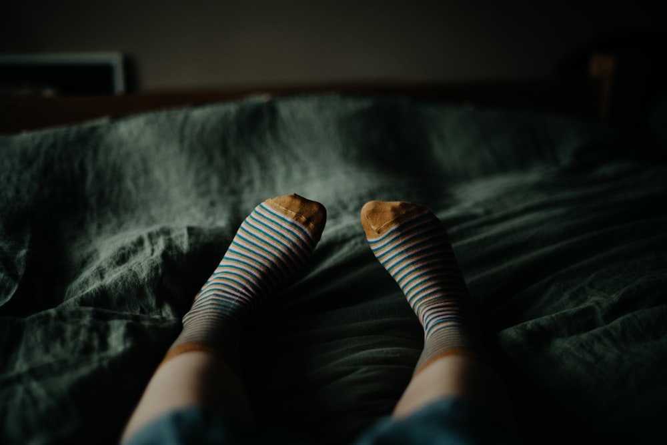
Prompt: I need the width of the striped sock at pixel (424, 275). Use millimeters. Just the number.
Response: 76

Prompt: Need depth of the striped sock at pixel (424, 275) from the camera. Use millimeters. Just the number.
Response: 816

